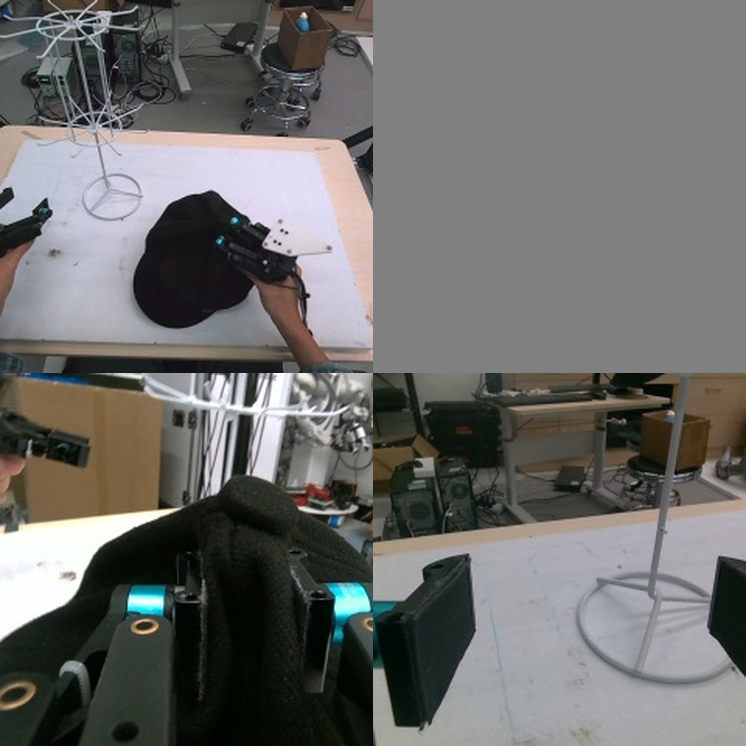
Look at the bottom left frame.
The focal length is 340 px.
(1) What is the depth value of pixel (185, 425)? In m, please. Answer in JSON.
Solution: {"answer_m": 2.10}
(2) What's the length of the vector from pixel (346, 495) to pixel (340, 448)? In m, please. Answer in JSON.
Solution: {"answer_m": 0.44}
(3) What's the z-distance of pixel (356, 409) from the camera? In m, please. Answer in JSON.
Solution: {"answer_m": 2.80}
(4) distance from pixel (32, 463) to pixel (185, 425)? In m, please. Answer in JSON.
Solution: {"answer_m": 0.92}
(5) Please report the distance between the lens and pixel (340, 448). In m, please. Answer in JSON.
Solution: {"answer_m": 2.70}
